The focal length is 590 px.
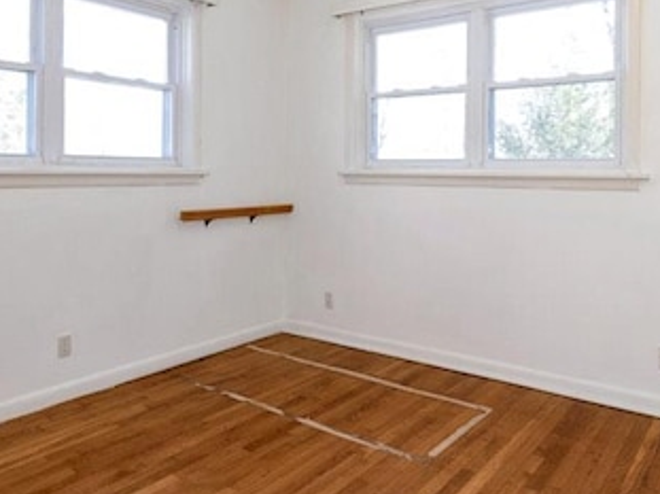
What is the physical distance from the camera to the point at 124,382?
11.2 ft

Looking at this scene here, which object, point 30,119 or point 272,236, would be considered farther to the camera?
point 272,236

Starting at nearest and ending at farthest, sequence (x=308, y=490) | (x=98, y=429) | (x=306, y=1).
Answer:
(x=308, y=490) < (x=98, y=429) < (x=306, y=1)

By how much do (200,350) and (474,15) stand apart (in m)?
2.70

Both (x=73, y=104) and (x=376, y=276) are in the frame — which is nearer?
(x=73, y=104)

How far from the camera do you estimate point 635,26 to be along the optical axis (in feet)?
9.31

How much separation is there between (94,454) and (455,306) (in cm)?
211

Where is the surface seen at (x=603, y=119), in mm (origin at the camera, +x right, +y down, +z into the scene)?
(1453, -682, 3073)

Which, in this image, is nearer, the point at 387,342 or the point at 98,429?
the point at 98,429

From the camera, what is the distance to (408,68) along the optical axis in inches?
150

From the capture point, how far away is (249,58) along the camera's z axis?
13.3 ft

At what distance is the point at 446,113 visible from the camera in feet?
12.0

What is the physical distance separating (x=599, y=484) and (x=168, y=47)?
324 cm

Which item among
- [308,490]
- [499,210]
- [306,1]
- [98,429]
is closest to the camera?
[308,490]

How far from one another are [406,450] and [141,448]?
1148 mm

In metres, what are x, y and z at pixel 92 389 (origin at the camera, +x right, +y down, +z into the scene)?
(-1.27, 0.75, 3.27)

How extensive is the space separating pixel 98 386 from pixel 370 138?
225 cm

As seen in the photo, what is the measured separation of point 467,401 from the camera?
3.17 m

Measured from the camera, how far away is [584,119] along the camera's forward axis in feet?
10.3

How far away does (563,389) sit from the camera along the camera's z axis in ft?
10.7

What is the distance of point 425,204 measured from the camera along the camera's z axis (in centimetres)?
371

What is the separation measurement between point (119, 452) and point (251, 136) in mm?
2266

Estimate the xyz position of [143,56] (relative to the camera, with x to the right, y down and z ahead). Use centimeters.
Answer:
(-113, -116, 349)
